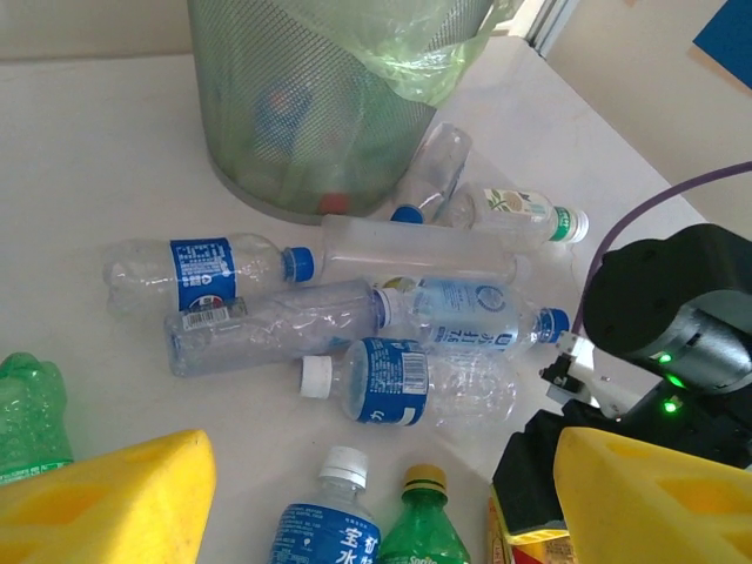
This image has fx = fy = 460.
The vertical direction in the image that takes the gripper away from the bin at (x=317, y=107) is down.
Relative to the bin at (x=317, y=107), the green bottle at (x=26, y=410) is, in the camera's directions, 156 millimetres left, 200 millimetres down and 75 millimetres back.
